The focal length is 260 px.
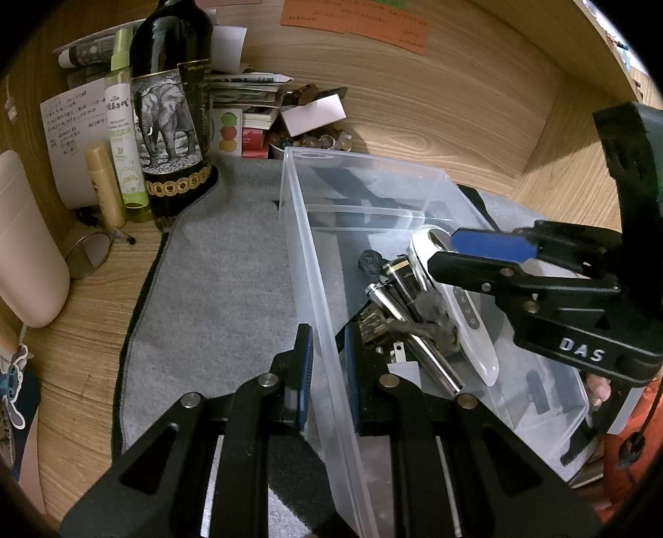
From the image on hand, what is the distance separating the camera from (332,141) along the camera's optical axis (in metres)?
0.281

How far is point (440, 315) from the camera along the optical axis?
6.94 inches

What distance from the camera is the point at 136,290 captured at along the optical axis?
0.174 m

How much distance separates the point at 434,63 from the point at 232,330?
43.1cm

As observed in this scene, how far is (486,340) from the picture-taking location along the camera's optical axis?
170 mm

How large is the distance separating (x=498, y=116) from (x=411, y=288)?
1.345 feet

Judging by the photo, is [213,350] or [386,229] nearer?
[213,350]

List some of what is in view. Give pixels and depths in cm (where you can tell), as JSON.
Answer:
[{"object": "green spray bottle", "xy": [124, 137]}, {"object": "clear plastic bin", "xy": [298, 232]}, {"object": "metal cylinder", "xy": [431, 356], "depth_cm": 15.8}, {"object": "gold tube", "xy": [106, 186]}, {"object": "grey mat", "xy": [216, 269], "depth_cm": 19.1}, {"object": "dark wine bottle", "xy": [170, 108], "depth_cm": 13.1}]

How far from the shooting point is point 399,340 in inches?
6.21

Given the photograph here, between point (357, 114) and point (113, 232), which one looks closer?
point (113, 232)

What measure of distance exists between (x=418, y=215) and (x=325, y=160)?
0.411 feet

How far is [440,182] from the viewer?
9.25 inches

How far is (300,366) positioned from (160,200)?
195 mm

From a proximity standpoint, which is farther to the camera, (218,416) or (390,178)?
(390,178)

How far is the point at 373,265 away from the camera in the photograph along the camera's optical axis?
0.205 metres

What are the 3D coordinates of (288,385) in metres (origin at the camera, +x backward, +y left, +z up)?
(-0.077, 0.014, -0.039)

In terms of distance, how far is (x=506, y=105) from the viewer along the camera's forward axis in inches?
12.22

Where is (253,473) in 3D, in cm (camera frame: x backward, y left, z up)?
(-4.1, 1.7, -4.6)
